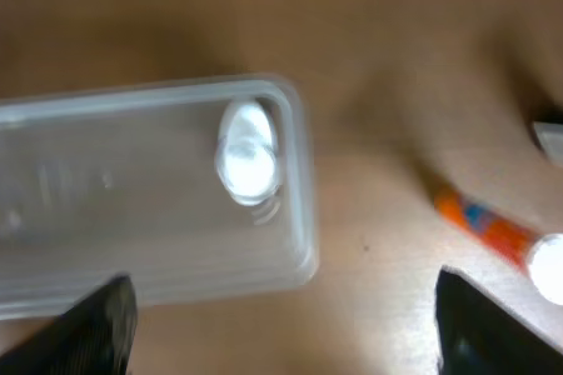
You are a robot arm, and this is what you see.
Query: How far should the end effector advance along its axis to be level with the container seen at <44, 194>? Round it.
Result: 23 cm.
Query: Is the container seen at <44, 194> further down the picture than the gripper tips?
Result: No.
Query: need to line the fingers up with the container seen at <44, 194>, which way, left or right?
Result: Left.
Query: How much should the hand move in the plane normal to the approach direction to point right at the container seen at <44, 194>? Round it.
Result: Left by 20 cm / down by 11 cm.
